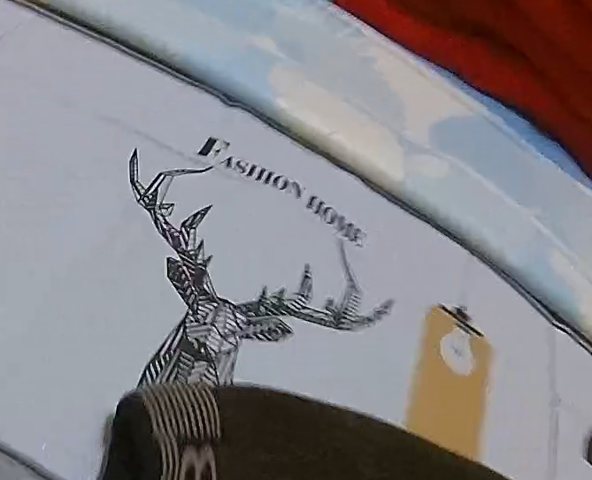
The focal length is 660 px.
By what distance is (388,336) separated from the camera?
427 millimetres

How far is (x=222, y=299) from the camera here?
0.378m

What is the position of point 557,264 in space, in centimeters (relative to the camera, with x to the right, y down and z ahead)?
(25.1, 1.2, 59.8)

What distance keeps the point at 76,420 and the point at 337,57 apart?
468mm

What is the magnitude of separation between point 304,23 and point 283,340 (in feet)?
1.294

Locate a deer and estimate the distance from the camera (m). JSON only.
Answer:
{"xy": [220, 300], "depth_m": 0.377}

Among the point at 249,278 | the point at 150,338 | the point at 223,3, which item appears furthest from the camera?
the point at 223,3

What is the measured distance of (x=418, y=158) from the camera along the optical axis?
0.585 m

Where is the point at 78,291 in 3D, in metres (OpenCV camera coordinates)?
(-0.114, 0.026, 0.334)

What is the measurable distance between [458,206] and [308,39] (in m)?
0.220

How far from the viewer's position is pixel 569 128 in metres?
0.762

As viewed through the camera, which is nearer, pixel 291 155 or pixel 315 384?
pixel 315 384

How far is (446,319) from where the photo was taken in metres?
0.468

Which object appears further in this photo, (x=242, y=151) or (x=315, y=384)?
(x=242, y=151)

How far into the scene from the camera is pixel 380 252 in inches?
18.75

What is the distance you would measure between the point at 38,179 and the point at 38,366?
12.8 centimetres

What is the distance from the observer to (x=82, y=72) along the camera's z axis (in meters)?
0.458

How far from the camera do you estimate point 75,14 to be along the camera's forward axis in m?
0.505
